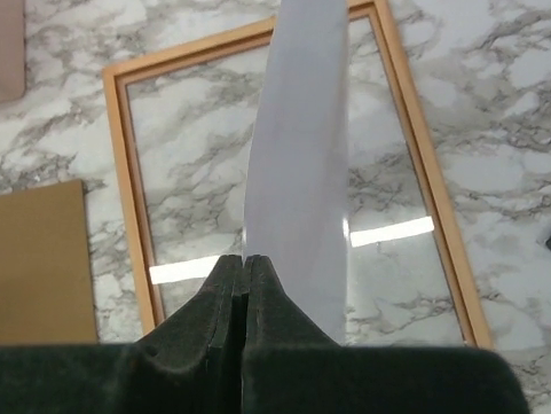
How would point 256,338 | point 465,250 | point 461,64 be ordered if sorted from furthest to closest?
1. point 461,64
2. point 465,250
3. point 256,338

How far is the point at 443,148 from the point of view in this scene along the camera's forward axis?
0.48m

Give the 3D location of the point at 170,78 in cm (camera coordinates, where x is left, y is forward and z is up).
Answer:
(12.4, 52.7, 15.1)

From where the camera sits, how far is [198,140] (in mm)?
510

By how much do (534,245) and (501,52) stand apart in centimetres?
20.9

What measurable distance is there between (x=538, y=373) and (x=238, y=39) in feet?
1.52

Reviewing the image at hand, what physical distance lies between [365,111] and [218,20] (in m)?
0.21

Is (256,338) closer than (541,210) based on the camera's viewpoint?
Yes

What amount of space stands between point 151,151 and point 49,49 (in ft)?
0.65

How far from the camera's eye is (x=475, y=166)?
46.9 centimetres

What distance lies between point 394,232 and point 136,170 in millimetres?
294

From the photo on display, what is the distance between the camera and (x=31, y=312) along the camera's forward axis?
49.6cm

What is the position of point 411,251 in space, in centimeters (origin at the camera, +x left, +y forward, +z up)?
(-13.9, 46.2, -4.6)

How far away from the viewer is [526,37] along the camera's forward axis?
0.48 meters

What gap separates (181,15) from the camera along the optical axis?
540 mm

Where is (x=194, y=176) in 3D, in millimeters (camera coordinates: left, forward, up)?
(91, 503, 35)

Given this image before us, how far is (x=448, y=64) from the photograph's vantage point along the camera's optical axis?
0.49 meters

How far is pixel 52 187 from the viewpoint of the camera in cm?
51.8

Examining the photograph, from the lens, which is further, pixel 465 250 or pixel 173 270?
pixel 173 270

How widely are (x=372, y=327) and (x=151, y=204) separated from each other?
27.2 centimetres

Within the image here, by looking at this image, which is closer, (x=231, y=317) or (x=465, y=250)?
(x=231, y=317)

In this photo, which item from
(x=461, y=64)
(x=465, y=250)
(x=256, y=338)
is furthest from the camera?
(x=461, y=64)

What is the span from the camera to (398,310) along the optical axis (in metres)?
0.46
